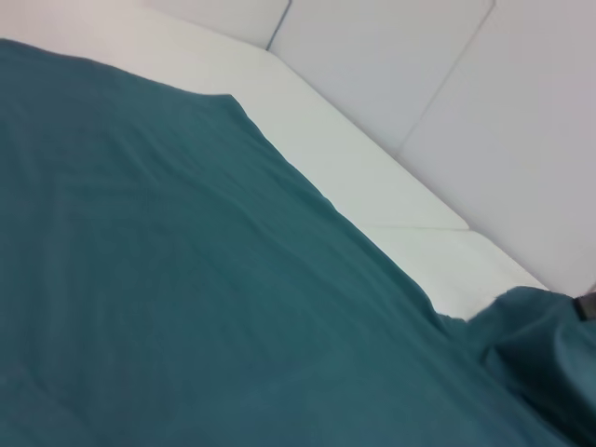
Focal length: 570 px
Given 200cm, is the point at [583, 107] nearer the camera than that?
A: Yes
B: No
A
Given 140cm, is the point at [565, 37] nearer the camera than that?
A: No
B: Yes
B
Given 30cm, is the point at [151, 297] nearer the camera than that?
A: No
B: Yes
A
